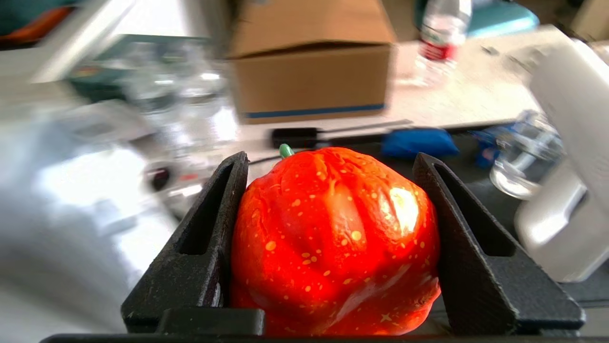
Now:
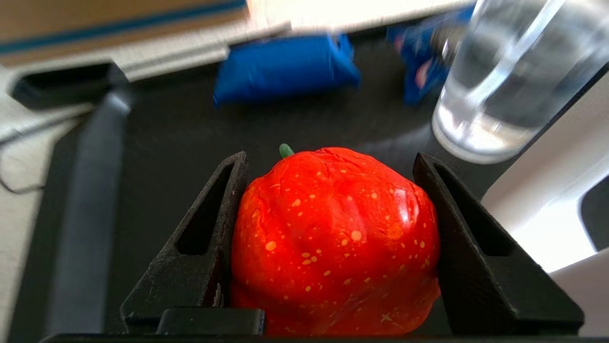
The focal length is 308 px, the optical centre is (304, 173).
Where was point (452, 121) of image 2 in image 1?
[507, 178]
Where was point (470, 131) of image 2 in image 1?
[517, 183]
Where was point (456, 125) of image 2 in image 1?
[509, 180]
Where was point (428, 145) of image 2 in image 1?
[494, 190]
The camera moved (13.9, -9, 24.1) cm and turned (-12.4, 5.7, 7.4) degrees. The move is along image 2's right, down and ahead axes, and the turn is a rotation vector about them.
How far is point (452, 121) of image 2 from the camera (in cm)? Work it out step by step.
Match in image 1: (507, 178)
Lens distortion: small
With the camera's turn undone = (507, 178) rotated by (12.4, -5.7, -7.4) degrees = (465, 89)
Disparity in y = 89 - 121 = -32 px
Pixels from centre = 89 - 173 = -84 px
Depth = (focal length · move down - pixels from centre · move ahead) / disparity = (308 · (-9) - (-84) · 24.1) / (-32) = (-2772 - (-2024.4)) / (-32) = -747.6 / (-32) = 23.4 cm
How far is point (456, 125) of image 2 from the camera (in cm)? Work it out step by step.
Match in image 1: (509, 180)
Lens distortion: small
With the camera's turn undone = (509, 180) rotated by (12.4, -5.7, -7.4) degrees = (467, 90)
Disparity in y = 90 - 125 = -35 px
Pixels from centre = 90 - 173 = -83 px
Depth = (focal length · move down - pixels from centre · move ahead) / disparity = (308 · (-9) - (-83) · 24.1) / (-35) = (-2772 - (-2000.3)) / (-35) = -771.7 / (-35) = 22.0 cm
